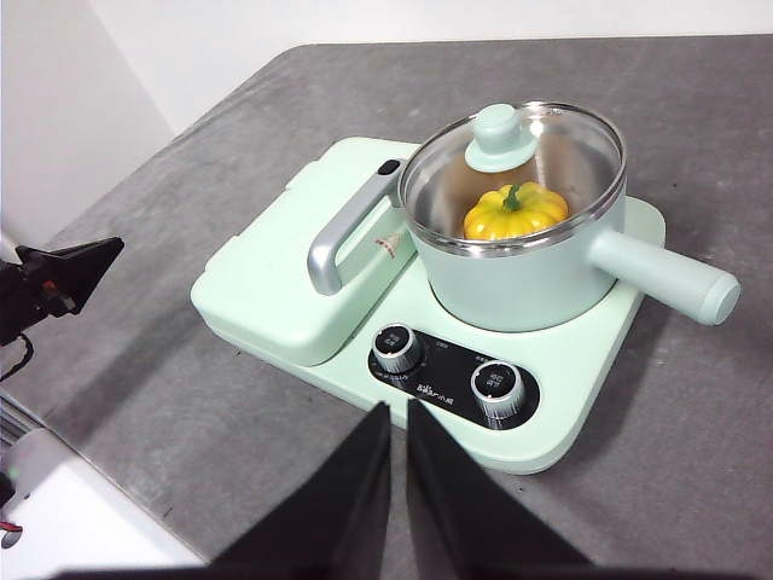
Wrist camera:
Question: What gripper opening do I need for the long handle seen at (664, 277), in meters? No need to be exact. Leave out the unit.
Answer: 0.03

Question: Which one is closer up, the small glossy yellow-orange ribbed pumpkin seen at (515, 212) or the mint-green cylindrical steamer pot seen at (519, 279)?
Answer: mint-green cylindrical steamer pot

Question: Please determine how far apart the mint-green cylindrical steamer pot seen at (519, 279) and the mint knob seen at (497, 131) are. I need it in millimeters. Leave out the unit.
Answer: 96

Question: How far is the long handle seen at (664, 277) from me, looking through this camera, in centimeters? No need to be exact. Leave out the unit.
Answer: 32

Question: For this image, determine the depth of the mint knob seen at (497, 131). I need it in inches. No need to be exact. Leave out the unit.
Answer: 14

